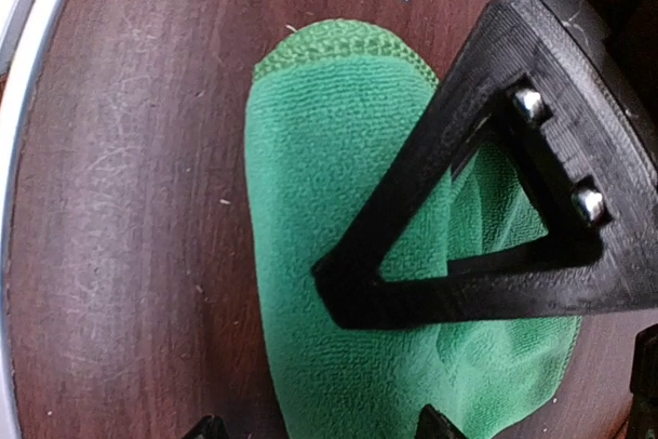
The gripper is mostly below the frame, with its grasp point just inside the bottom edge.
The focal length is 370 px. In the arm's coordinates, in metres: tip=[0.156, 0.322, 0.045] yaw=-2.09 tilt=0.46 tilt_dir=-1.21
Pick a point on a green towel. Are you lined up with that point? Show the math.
Green towel: at (339, 95)
Where the gripper would land: (323, 434)
Error right in the picture ~ 0.002 m
Error up in the picture ~ 0.087 m
Picture right, in the arm's axes = (cos(yaw), sin(yaw)) = (cos(-2.09), sin(-2.09)) = (-0.496, -0.868)
Picture up, in the arm's axes = (-sin(yaw), cos(yaw)) = (0.868, -0.496)
Move = error right * picture right + error up * picture up = 0.002 * (-0.496, -0.868) + 0.087 * (0.868, -0.496) = (0.075, -0.045) m
Goal = tip + move = (0.156, 0.322) + (0.075, -0.045) = (0.231, 0.277) m
Distance to move = sqrt(0.075**2 + (-0.045)**2) = 0.087 m
Lined up (within 0.02 m)? 0.087 >= 0.02, so no
